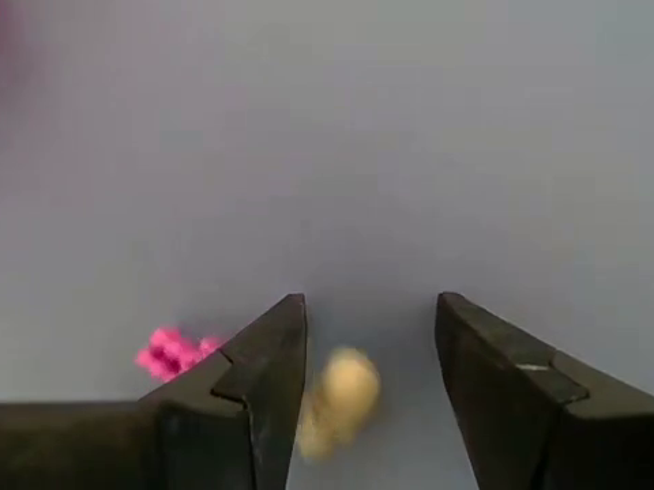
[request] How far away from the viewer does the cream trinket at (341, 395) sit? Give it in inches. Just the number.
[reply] 4.1
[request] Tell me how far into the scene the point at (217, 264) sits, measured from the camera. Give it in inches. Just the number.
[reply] 4.4
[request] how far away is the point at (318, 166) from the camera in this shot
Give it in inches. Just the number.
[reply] 4.4
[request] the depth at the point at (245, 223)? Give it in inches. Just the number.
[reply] 4.4
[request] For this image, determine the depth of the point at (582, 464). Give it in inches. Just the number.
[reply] 2.2
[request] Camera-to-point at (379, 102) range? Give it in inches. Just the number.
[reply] 4.4
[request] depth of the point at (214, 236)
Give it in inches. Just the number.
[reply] 4.4
